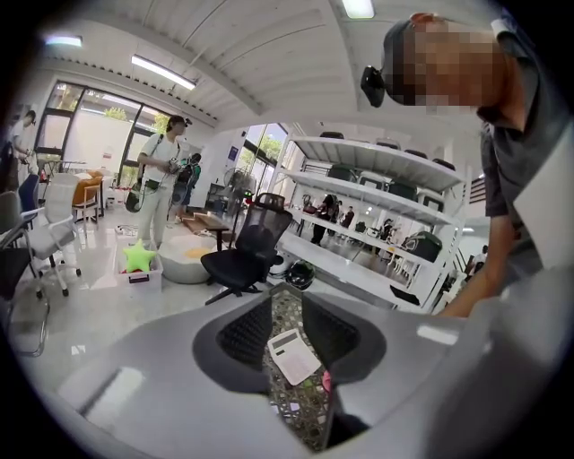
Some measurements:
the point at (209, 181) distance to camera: 11.1 ft
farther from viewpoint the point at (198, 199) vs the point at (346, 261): the point at (198, 199)
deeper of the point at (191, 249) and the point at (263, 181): the point at (263, 181)
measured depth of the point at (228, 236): 8.3 ft
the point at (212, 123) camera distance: 9.7 ft
